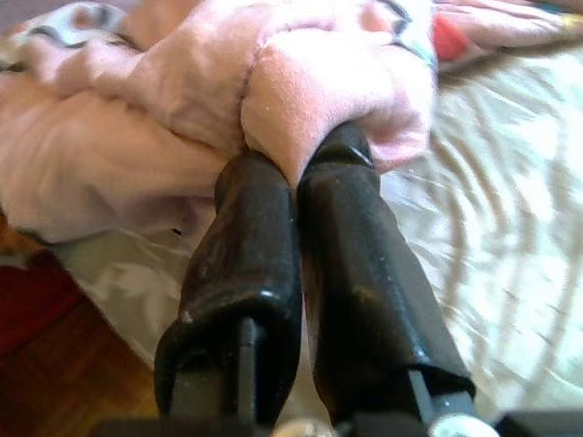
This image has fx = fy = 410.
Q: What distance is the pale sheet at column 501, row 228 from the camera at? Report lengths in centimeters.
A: About 37 cm from the camera.
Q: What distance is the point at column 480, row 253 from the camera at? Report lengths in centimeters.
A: About 36 cm from the camera.
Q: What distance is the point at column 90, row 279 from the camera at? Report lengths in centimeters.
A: About 35 cm from the camera.
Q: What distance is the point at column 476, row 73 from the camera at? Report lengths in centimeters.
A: About 46 cm from the camera.
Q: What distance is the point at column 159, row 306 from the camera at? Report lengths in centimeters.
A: About 33 cm from the camera.
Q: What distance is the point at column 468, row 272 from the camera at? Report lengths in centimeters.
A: About 35 cm from the camera.
